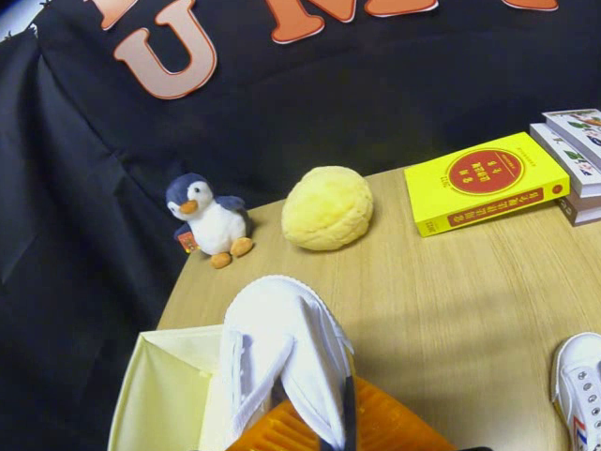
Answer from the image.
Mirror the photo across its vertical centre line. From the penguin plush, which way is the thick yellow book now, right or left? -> Left
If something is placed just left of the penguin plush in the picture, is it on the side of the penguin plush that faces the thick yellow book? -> No
